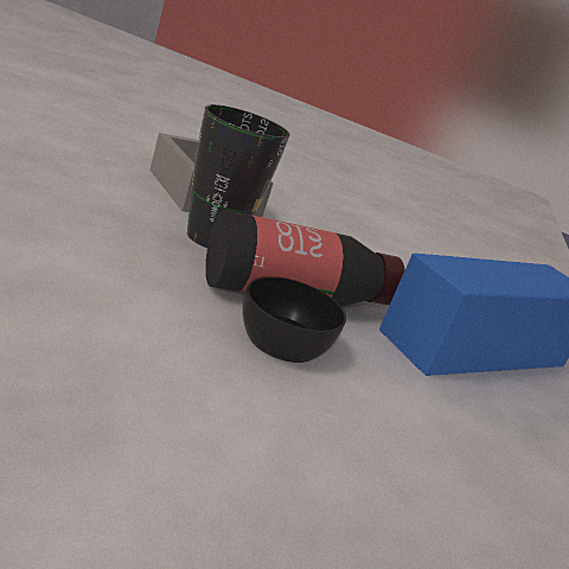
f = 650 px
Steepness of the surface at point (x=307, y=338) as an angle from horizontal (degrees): 86
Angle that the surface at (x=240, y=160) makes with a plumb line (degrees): 5
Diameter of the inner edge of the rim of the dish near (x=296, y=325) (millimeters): 49
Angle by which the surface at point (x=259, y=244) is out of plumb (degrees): 40
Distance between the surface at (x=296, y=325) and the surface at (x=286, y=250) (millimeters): 40
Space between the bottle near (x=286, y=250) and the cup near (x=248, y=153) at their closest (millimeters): 20
